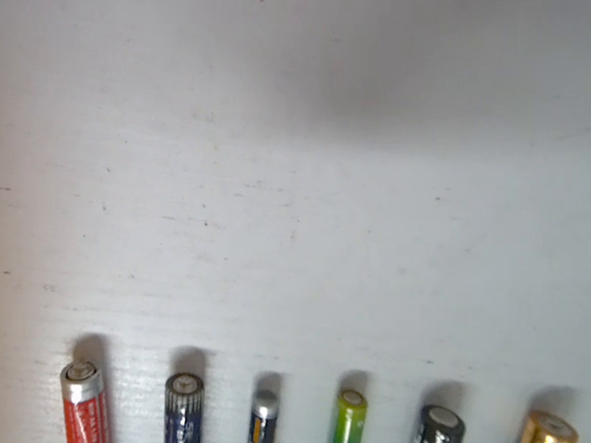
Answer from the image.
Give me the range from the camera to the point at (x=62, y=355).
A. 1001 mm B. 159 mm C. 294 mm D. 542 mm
B.

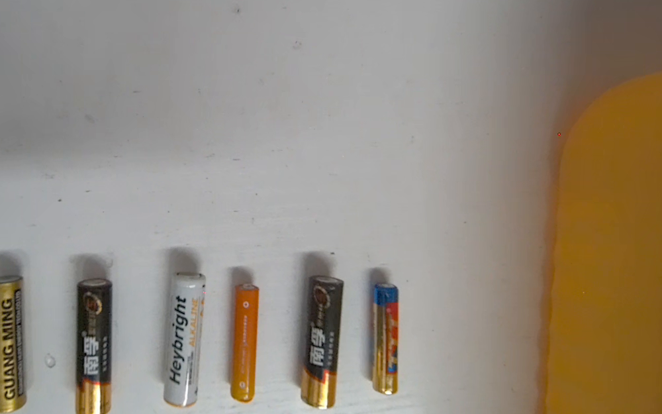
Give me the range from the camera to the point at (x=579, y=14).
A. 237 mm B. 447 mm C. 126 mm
A.

